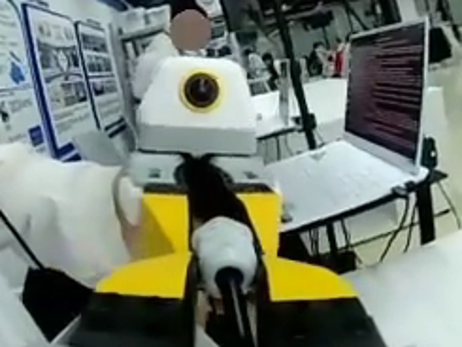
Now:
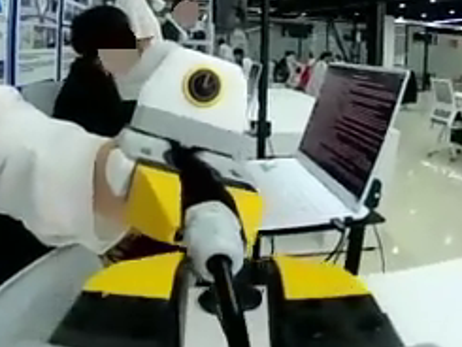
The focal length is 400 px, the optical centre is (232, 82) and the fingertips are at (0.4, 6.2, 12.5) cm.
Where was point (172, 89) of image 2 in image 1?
[170, 101]
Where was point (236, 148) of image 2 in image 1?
[253, 145]
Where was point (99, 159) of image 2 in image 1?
[114, 192]
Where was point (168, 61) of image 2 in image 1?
[159, 74]
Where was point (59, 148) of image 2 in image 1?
[77, 189]
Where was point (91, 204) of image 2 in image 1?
[121, 240]
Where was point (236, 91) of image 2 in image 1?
[235, 86]
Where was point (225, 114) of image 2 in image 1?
[230, 112]
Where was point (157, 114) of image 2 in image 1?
[162, 130]
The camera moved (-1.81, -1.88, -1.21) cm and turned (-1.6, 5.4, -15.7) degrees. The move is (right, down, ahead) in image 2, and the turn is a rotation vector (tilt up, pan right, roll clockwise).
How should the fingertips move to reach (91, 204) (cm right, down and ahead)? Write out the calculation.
In image 1: (121, 240)
Lens distortion: too large to triangulate
Estimated depth ≈ 30.9 cm
Right of the camera ≈ -11.8 cm
Down from the camera ≈ 10.2 cm
From the fingertips = (right, down, depth) - fingertips = (-11.8, 10.2, 30.9) - (0.4, 6.2, 12.5) = (-12.2, 4.0, 18.4) cm
Between the fingers? no
